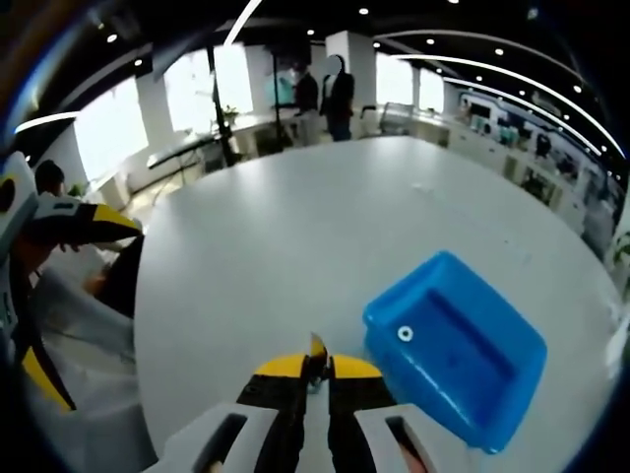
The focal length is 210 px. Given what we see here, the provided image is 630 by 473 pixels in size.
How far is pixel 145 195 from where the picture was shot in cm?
257.3

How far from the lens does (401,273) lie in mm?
240

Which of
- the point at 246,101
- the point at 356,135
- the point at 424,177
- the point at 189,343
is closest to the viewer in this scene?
the point at 189,343

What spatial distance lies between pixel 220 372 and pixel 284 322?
0.084m

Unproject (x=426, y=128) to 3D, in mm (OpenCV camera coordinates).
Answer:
(1650, -1848, 2428)

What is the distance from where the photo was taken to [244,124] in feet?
5.998

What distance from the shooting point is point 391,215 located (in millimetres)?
335

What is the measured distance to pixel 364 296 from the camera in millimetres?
220

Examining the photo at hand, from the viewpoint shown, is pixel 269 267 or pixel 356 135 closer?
pixel 269 267

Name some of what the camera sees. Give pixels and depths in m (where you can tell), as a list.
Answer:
- thin metal tweezers [317,347]
- container [453,345]: 0.162 m
- single ring-shaped washer [404,334]

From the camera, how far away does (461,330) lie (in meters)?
0.171

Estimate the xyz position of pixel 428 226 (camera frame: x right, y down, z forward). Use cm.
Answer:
(18.5, -4.1, 31.0)

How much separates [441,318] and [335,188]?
0.319m

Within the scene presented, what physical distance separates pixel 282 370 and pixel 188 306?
196mm

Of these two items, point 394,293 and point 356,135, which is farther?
point 356,135

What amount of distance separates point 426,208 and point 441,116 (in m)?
4.822

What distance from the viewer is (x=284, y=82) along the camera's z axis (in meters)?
1.299

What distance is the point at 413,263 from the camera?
9.87 inches
